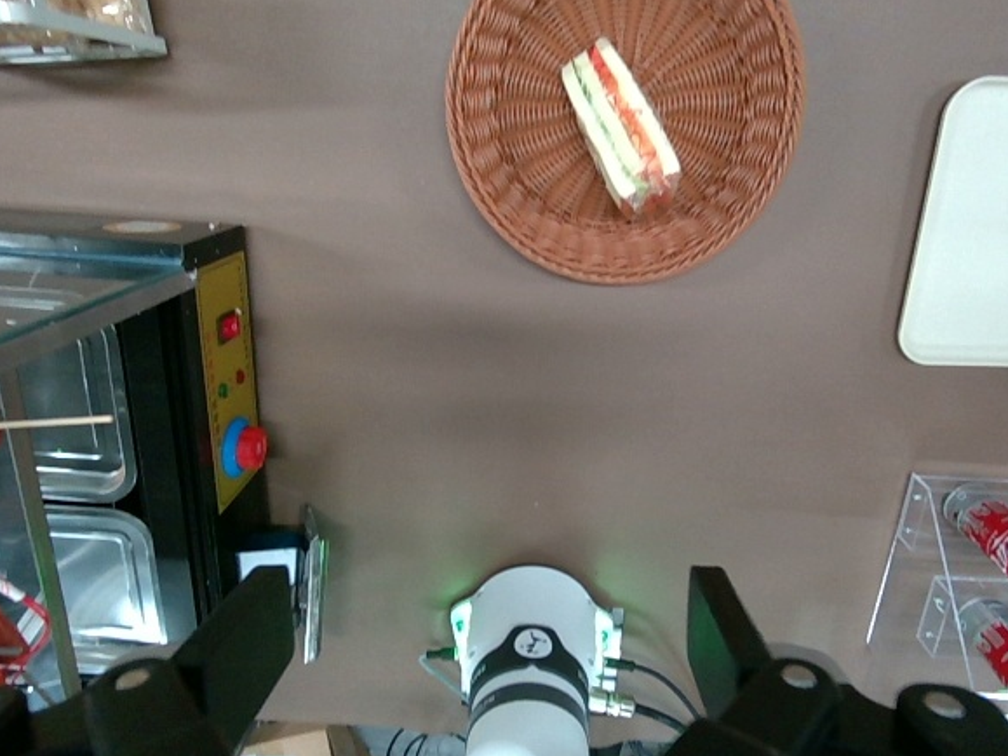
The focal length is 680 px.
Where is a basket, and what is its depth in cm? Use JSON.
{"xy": [690, 7], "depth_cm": 56.6}
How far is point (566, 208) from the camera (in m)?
0.622
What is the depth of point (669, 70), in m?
0.584
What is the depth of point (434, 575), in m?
0.767
